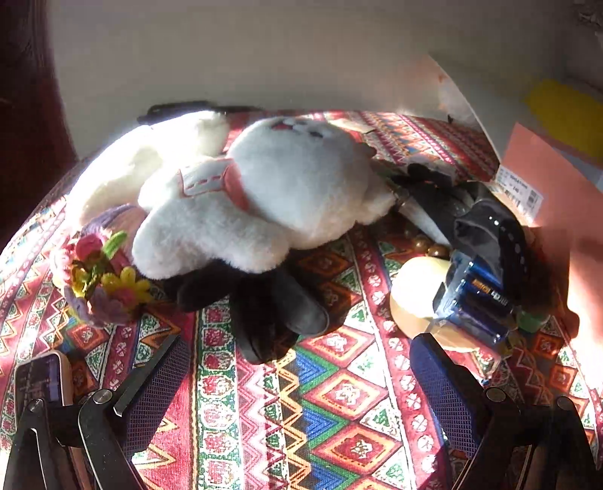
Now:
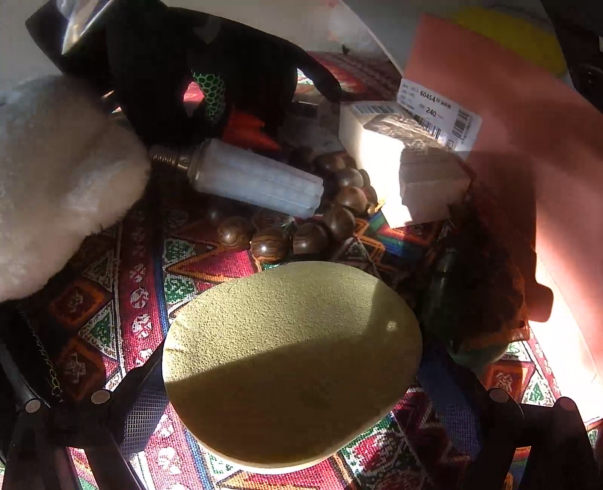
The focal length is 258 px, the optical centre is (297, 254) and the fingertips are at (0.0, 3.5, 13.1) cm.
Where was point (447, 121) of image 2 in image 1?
[524, 196]
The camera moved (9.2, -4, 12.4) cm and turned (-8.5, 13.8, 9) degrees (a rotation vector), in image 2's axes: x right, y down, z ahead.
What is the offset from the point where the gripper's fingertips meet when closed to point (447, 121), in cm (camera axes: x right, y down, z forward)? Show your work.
In image 1: (524, 196)
Lens distortion: too large to triangulate
Depth ≈ 15.4 cm
Right of the camera ≈ 11.3 cm
Down from the camera ≈ -10.0 cm
From the fingertips = (right, down, depth) - fingertips = (11.3, -10.0, 15.4) - (0.0, 3.5, 13.1) = (11.3, -13.5, 2.3) cm
Is that point where the fingertips would close? no
